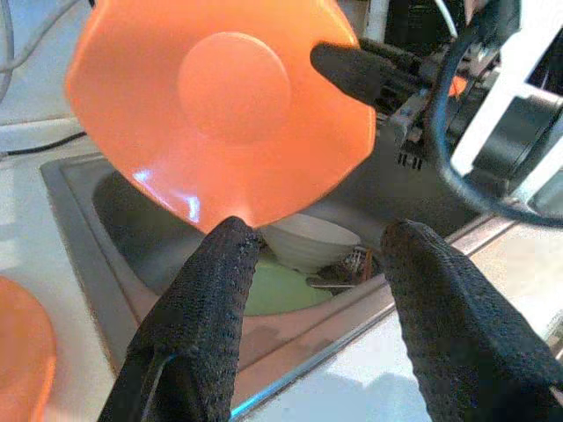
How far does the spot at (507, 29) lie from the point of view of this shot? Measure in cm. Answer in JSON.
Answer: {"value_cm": 12.8}
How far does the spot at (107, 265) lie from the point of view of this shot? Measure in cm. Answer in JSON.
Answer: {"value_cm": 27.5}
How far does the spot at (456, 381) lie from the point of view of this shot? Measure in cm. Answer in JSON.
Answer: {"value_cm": 6.4}
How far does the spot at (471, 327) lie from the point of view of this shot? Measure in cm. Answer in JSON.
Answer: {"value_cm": 6.1}
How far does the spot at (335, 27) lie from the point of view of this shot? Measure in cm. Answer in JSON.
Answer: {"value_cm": 20.8}
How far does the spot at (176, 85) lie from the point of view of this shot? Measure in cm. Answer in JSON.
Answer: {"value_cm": 27.0}
